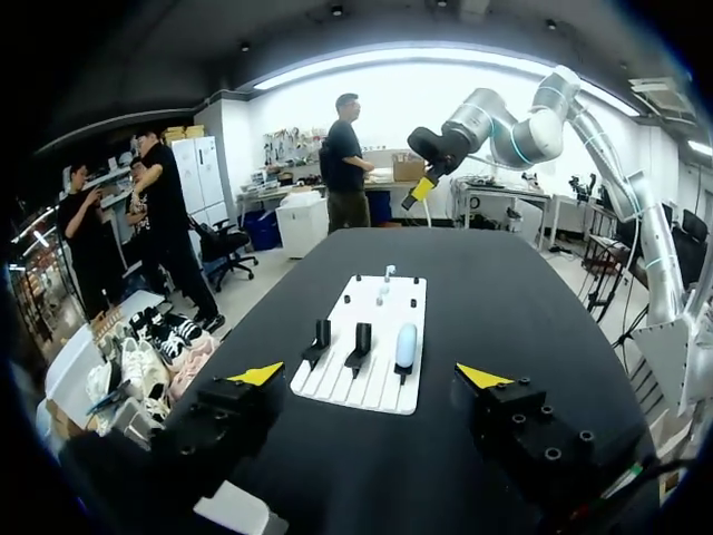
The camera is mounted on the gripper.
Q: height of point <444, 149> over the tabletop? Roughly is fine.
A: It's 0.27m up.
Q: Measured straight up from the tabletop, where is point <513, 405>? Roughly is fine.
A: Its height is 0.18m.
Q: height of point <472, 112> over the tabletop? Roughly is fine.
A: It's 0.36m up.
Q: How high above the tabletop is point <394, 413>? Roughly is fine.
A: It's 0.00m up.
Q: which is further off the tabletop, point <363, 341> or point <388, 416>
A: Point <363, 341> is higher.
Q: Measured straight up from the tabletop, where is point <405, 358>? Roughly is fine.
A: It's 0.04m up.
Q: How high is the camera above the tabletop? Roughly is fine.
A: It's 0.25m up.
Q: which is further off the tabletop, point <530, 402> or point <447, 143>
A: It's point <447, 143>.
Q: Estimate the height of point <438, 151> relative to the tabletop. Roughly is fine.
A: Its height is 0.26m.
